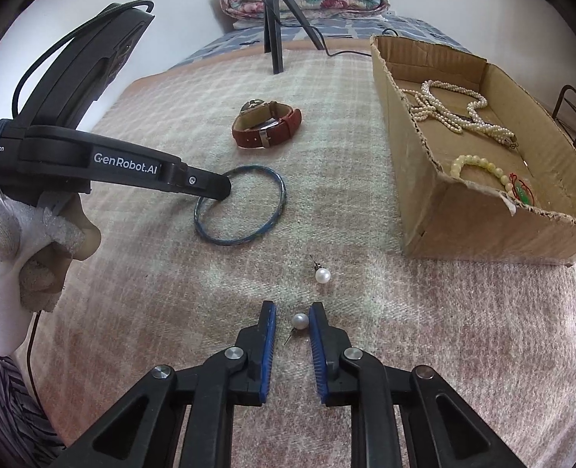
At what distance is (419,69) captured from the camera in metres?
0.210

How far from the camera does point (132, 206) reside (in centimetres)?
19.3

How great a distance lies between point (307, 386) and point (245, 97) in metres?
0.300

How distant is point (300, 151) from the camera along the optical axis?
181 millimetres

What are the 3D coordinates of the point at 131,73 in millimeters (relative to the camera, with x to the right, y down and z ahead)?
(-469, -494, 479)

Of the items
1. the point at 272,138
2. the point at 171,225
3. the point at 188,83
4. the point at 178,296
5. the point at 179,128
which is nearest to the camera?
the point at 178,296

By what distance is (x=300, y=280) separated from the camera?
0.130 m

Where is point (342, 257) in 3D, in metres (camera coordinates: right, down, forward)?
(0.031, 0.013, 0.132)

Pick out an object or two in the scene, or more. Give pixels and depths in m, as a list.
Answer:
- earring [299, 320]: 0.115 m

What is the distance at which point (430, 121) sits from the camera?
0.584ft

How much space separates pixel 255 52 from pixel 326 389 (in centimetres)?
55.0

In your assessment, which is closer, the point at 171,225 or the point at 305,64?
the point at 171,225

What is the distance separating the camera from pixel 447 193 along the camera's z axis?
0.074 m

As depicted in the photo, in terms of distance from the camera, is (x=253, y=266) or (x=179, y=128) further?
(x=179, y=128)

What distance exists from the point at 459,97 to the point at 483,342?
0.891 feet

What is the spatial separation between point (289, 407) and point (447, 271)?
0.115m

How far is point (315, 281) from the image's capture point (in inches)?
5.03

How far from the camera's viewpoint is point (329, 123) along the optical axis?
0.651ft
